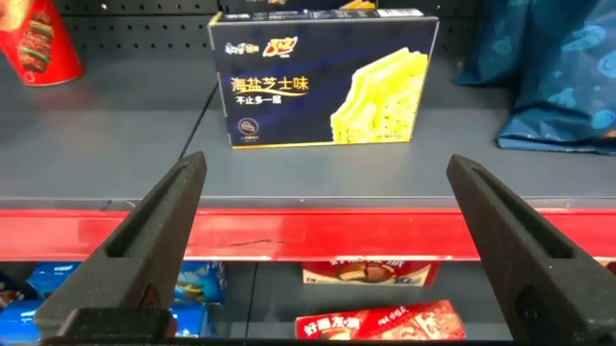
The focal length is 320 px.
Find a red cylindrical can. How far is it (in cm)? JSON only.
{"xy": [38, 43], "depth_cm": 34.7}
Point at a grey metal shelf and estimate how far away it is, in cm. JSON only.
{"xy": [144, 163], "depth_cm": 26.3}
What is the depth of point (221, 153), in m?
0.27
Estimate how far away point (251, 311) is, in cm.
57.1
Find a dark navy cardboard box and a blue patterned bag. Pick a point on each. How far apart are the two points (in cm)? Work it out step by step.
Dark navy cardboard box: pixel (321, 82), depth ≈ 23.9 cm
Blue patterned bag: pixel (549, 77), depth ≈ 25.3 cm
Offset in the image plane ≈ 18.5 cm
Depth offset = 25.3 - 23.9 = 1.4 cm
Straight-line distance = √(offset in the image plane² + depth offset²) = √(18.5² + 1.4²) = 18.6 cm
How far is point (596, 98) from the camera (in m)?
0.23
